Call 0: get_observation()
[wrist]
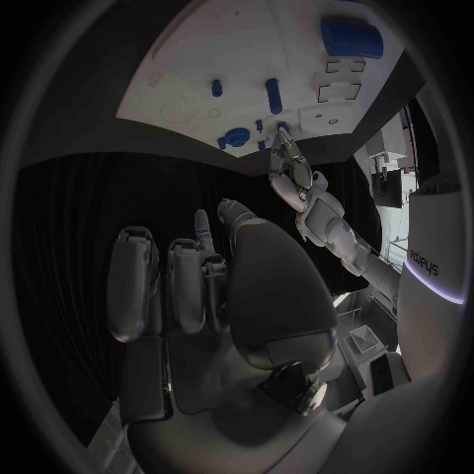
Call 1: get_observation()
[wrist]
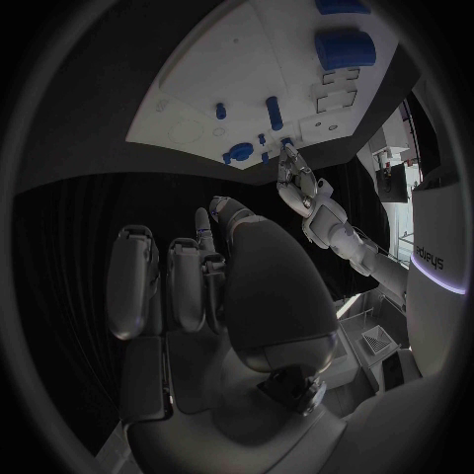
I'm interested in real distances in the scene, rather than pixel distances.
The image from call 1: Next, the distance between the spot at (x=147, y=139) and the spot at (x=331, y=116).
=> 34.8 centimeters.
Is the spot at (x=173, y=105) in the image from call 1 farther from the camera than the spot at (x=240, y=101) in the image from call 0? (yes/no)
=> No.
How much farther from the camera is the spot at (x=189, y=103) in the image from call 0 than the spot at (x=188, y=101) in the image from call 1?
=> 4.0 centimeters.
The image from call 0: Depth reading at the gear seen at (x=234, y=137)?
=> 27.1 centimeters.
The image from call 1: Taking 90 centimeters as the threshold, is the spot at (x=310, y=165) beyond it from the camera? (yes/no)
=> No.
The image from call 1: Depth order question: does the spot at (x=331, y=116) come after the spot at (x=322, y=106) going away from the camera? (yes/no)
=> Yes.
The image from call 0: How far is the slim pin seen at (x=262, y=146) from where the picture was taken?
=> 34.0 centimeters.
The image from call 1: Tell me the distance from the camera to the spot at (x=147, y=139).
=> 17.3 centimeters.
